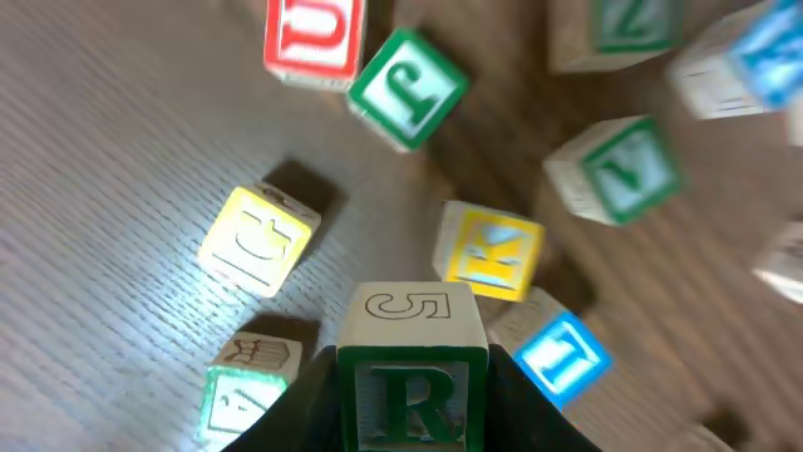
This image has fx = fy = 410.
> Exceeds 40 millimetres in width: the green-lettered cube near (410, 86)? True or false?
False.
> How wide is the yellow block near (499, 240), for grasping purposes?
Roughly 31 millimetres.
